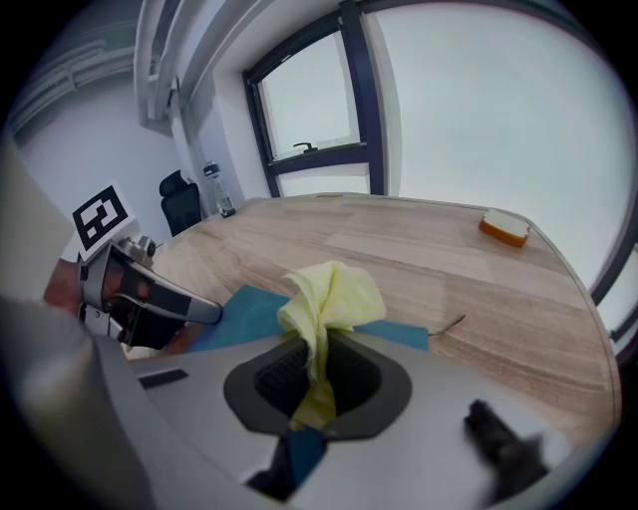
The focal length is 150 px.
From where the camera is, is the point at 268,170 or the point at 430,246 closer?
the point at 430,246

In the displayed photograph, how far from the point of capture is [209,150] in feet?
3.402

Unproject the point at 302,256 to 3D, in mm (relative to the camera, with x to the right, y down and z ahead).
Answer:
(-31, 2, 239)

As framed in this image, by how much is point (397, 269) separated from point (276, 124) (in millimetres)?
1345

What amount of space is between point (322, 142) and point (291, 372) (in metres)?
1.107

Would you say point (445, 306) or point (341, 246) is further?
point (341, 246)

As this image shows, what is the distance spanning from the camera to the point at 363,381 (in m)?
0.062

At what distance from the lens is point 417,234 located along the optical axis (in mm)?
236

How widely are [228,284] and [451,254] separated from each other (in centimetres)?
33.6

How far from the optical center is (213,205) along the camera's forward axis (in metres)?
1.411

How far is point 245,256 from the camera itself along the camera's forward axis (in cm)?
27.4

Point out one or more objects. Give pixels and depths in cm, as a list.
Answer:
- notebook (249, 311): 14.8 cm
- cloth (329, 300): 10.3 cm

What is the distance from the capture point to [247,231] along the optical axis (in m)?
0.393

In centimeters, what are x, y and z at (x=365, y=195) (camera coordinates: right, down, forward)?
(15.2, -20.9, 49.3)

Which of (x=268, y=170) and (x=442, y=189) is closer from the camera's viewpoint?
(x=442, y=189)

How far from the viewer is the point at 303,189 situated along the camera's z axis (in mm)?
1115

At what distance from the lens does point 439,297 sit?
0.131 m

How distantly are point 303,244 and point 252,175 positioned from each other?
114.7cm
